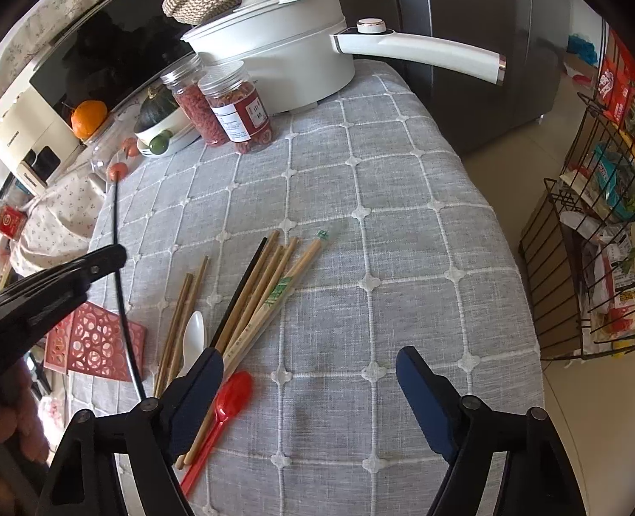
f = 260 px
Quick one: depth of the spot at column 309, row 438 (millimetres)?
Looks like 159mm.
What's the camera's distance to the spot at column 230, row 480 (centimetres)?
It's roughly 15cm from the lens.
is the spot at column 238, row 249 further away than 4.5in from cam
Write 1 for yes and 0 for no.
1
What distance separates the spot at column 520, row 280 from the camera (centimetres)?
I'd estimate 18cm.
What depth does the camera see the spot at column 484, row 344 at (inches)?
About 6in from the camera.
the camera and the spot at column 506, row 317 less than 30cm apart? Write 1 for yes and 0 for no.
1
